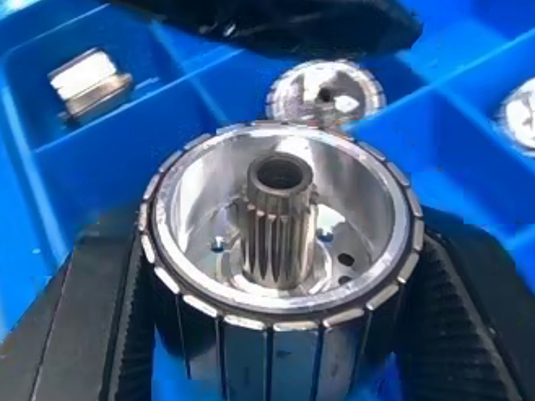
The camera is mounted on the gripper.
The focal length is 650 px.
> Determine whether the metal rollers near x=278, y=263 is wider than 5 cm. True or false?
false
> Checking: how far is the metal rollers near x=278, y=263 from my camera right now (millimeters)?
82 mm
